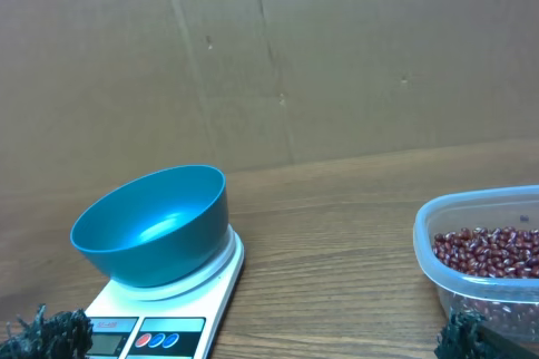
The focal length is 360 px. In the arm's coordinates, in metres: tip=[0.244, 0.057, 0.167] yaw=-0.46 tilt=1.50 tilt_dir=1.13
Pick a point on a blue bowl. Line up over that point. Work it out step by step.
Blue bowl: pixel (140, 254)
Going straight down, the gripper lands: below the picture
Gap right in the picture ≈ -0.139 m
Gap up in the picture ≈ 0.190 m
Picture right, in the arm's axes = (cos(yaw), sin(yaw)) = (cos(-0.46), sin(-0.46)) = (0.896, -0.444)
Picture up, in the arm's axes = (-sin(yaw), cos(yaw)) = (0.444, 0.896)
Move = gap right * picture right + gap up * picture up = -0.139 * (0.896, -0.444) + 0.190 * (0.444, 0.896) = (-0.040, 0.232) m
New position = tip + move = (0.244, 0.057) + (-0.040, 0.232) = (0.204, 0.289) m
Length of the move = sqrt((-0.040)^2 + 0.232^2) = 0.235 m
Lined up already (within 0.02 m)? 0.235 >= 0.02, so no
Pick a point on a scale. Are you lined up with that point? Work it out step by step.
Scale: pixel (157, 322)
Going straight down, the gripper lands: below the picture
Gap right in the picture ≈ -0.146 m
Gap up in the picture ≈ 0.176 m
Picture right, in the arm's axes = (cos(yaw), sin(yaw)) = (cos(-0.46), sin(-0.46)) = (0.896, -0.444)
Picture up, in the arm's axes = (-sin(yaw), cos(yaw)) = (0.444, 0.896)
Move = gap right * picture right + gap up * picture up = -0.146 * (0.896, -0.444) + 0.176 * (0.444, 0.896) = (-0.053, 0.223) m
New position = tip + move = (0.244, 0.057) + (-0.053, 0.223) = (0.191, 0.280) m
Length of the move = sqrt((-0.053)^2 + 0.223^2) = 0.229 m
Lined up (within 0.02 m)? 0.229 >= 0.02, so no
